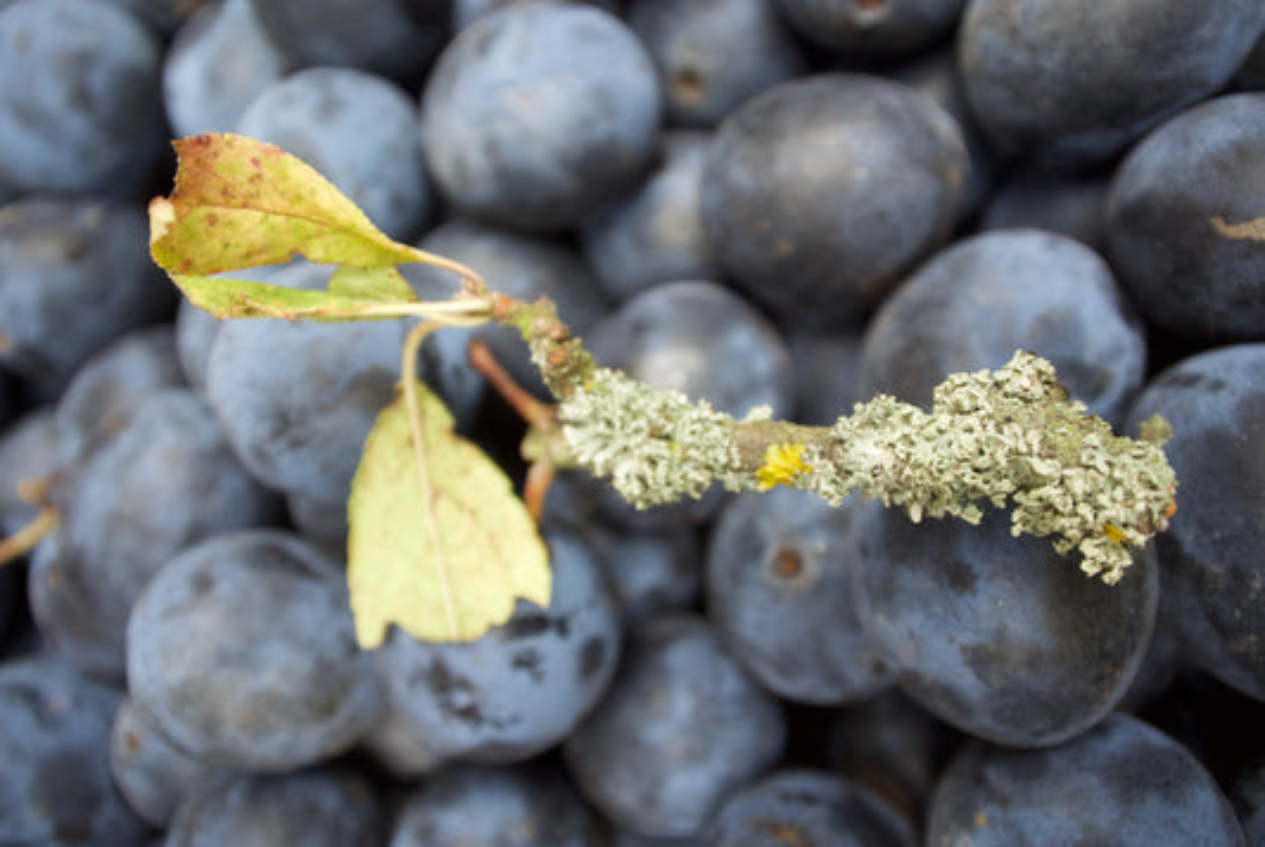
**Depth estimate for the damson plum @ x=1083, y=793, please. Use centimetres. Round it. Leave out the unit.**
11

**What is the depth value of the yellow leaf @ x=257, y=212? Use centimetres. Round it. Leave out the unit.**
10

